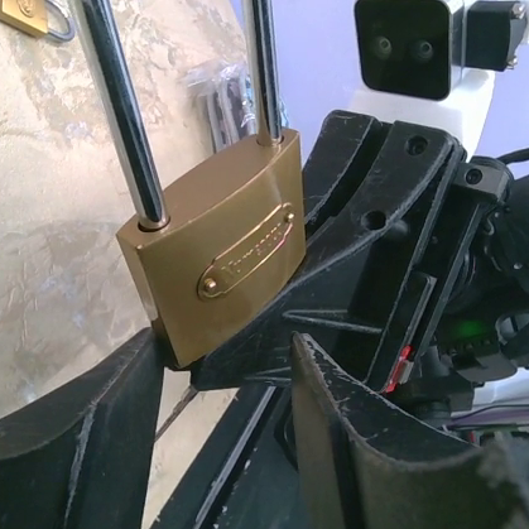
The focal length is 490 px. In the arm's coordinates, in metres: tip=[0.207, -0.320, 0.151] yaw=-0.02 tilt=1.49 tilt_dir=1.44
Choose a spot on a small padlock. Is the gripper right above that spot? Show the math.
Small padlock: pixel (20, 4)
Where the gripper would land: (227, 345)
Gap right in the picture ≈ -0.059 m
Gap up in the picture ≈ 0.233 m
Picture right, in the arm's axes = (cos(yaw), sin(yaw)) = (cos(-0.02), sin(-0.02)) = (1.000, -0.020)
Picture up, in the arm's axes = (-sin(yaw), cos(yaw)) = (0.020, 1.000)
Move = gap right * picture right + gap up * picture up = -0.059 * (1.000, -0.020) + 0.233 * (0.020, 1.000) = (-0.054, 0.234) m
New position = tip + move = (0.207, -0.320) + (-0.054, 0.234) = (0.153, -0.086) m
Distance to move = sqrt((-0.054)^2 + 0.234^2) = 0.240 m
Lined up (within 0.02 m)? 0.240 >= 0.02, so no
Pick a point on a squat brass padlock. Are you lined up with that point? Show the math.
Squat brass padlock: pixel (213, 246)
Where the gripper would land: (227, 345)
Gap right in the picture ≈ -0.035 m
Gap up in the picture ≈ 0.006 m
Picture right, in the arm's axes = (cos(yaw), sin(yaw)) = (cos(-0.02), sin(-0.02)) = (1.000, -0.020)
Picture up, in the arm's axes = (-sin(yaw), cos(yaw)) = (0.020, 1.000)
Move = gap right * picture right + gap up * picture up = -0.035 * (1.000, -0.020) + 0.006 * (0.020, 1.000) = (-0.035, 0.007) m
New position = tip + move = (0.207, -0.320) + (-0.035, 0.007) = (0.172, -0.313) m
Distance to move = sqrt((-0.035)^2 + 0.007^2) = 0.036 m
Lined up (within 0.02 m)? 0.036 >= 0.02, so no
